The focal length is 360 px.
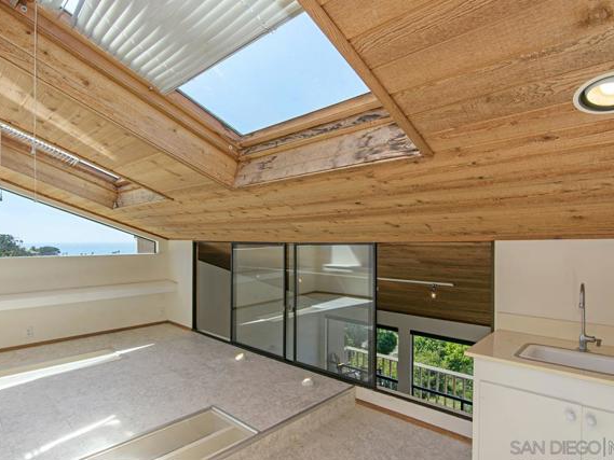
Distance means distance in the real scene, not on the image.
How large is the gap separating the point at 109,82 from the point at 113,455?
251 centimetres

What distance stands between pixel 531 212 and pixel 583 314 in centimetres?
70

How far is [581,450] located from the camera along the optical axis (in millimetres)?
1877

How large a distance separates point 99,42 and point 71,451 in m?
2.67

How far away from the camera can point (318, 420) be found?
307cm

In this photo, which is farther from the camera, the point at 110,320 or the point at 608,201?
the point at 110,320

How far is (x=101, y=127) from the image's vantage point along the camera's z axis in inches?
98.5

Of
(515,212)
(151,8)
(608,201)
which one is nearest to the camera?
(151,8)

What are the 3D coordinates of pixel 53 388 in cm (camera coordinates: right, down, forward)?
(-251, 157, 352)

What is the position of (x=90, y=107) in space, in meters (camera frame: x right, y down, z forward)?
(-1.29, -0.73, 2.13)

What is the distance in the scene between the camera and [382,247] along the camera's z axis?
378cm

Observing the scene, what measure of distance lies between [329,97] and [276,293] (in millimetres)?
2985

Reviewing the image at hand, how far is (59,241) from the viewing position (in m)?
5.09

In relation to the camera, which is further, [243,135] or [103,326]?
[103,326]

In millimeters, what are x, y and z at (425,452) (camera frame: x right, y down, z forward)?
(879, 1653, 2668)

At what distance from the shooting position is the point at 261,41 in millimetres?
1713

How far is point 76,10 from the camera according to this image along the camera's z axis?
1624 millimetres

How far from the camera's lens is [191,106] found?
92.0 inches

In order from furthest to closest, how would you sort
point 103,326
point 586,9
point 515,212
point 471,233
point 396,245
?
1. point 103,326
2. point 396,245
3. point 471,233
4. point 515,212
5. point 586,9

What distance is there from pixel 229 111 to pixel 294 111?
47 centimetres

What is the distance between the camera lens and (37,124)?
103 inches

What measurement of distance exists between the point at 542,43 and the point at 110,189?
4.54 meters
